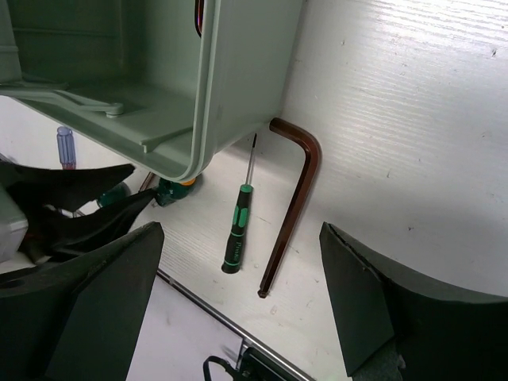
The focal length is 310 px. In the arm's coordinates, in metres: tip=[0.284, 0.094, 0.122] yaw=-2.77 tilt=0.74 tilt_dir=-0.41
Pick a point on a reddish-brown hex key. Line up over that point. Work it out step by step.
Reddish-brown hex key: pixel (290, 131)
Going straight down, the gripper lands at: (326, 170)
Offset right in the picture ~ -0.028 m
Offset up in the picture ~ 0.028 m
Picture right, in the arm's axes = (cos(yaw), sin(yaw)) = (cos(-2.77), sin(-2.77)) = (-0.932, -0.363)
Picture up, in the arm's axes = (-sin(yaw), cos(yaw)) = (0.363, -0.932)
Move = offset right * picture right + offset up * picture up = -0.028 * (-0.932, -0.363) + 0.028 * (0.363, -0.932) = (0.036, -0.016) m
Target = tip + move = (0.284, 0.094) + (0.036, -0.016) = (0.320, 0.078) m
Distance to move = sqrt(0.036**2 + (-0.016)**2) = 0.039 m
Lined up already (within 0.02 m)? 0.039 >= 0.02, so no
